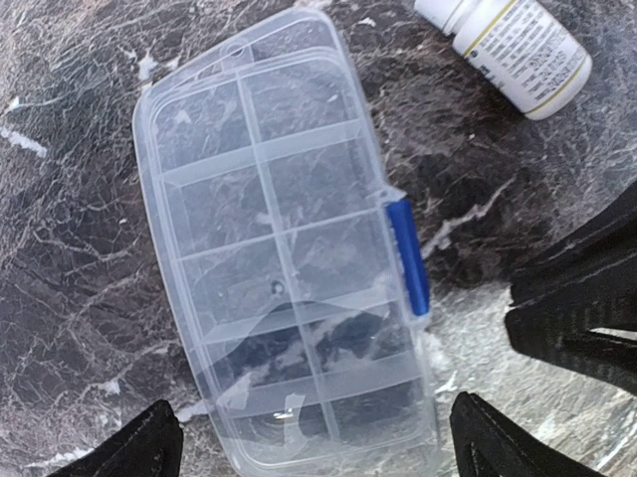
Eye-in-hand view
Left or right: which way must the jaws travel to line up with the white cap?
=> Right
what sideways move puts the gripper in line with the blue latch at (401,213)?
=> 0.016 metres to the right
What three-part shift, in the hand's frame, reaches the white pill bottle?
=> 0.057 metres to the right, then 0.110 metres up, then 0.033 metres forward
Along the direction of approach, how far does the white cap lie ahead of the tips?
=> 0.048 metres
